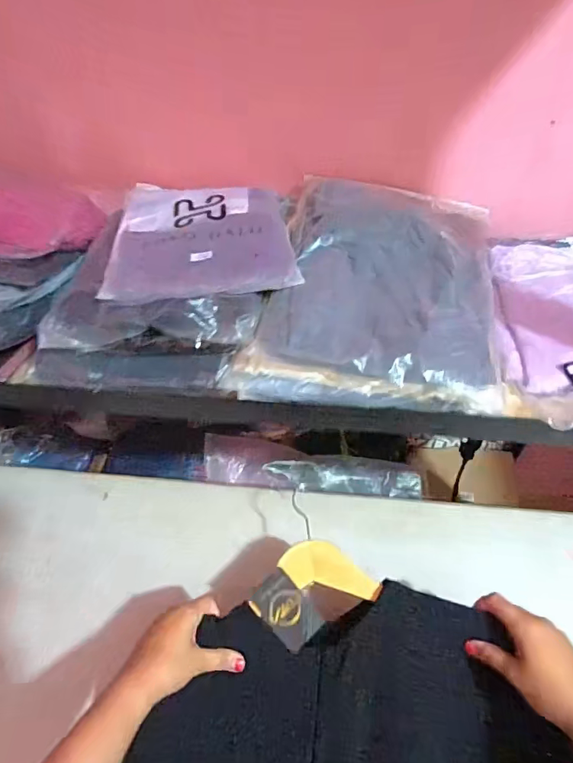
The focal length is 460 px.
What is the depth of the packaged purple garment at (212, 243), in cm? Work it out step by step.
Edges: (102, 279), (303, 279)
Physical size ~ 29.8 cm
Apparent size = 303 - 102 = 201 px
Depth = focal length * physical size / apparent size = 460 * 29.8 / 201 = 68.2 cm
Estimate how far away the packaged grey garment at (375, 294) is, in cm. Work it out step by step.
Edges: (258, 327), (494, 327)
Physical size ~ 33.0 cm
Apparent size = 494 - 258 = 236 px
Depth = focal length * physical size / apparent size = 460 * 33.0 / 236 = 64.3 cm
